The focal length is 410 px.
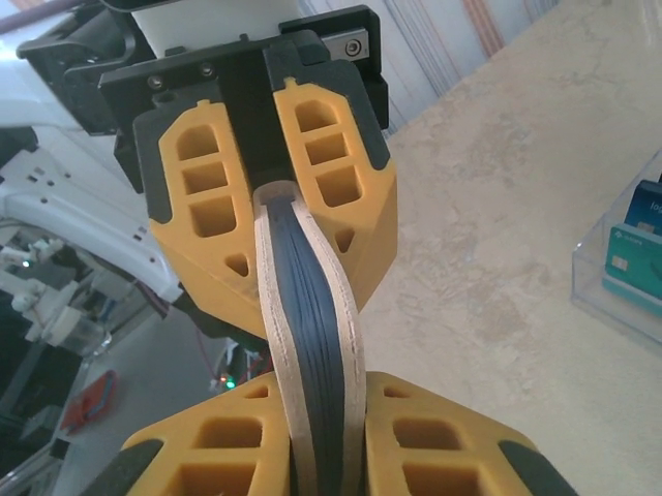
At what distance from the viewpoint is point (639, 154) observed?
37.0 centimetres

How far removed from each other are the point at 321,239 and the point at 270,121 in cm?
7.3

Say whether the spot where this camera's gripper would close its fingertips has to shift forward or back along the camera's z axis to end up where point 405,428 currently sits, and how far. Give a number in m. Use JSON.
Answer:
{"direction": "back", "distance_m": 0.022}

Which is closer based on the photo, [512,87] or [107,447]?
[512,87]

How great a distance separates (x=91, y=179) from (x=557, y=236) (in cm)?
64.4

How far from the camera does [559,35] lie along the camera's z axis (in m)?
0.569

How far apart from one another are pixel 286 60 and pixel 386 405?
9.9 cm

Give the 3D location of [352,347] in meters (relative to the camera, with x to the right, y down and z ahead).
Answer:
(0.004, 0.018, 0.071)

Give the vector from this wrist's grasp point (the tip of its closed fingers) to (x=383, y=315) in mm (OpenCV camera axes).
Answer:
(59, 42, 348)

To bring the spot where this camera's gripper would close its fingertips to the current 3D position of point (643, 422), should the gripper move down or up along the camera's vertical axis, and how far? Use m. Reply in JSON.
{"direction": "down", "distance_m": 0.075}

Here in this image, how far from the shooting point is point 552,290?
33.9cm

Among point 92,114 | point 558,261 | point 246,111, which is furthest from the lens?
point 558,261

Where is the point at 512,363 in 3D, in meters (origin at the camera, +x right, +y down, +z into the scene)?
(0.147, 0.094, 0.323)

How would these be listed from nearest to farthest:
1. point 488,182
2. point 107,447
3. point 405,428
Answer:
point 405,428
point 488,182
point 107,447

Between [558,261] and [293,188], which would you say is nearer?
[293,188]

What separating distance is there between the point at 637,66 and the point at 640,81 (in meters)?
0.029

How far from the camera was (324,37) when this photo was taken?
142 mm

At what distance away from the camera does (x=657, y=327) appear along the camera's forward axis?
0.277 m

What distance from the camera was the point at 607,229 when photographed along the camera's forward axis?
34.2 centimetres

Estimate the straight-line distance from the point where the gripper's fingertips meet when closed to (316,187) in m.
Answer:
0.049

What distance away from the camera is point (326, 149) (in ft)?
0.363

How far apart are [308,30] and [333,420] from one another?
0.118 meters

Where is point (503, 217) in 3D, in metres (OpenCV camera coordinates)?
(0.182, -0.029, 0.423)

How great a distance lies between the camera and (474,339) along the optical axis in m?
0.357

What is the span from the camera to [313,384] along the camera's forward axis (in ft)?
0.229

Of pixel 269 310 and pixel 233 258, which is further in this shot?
pixel 233 258

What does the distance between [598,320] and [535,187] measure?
167 mm
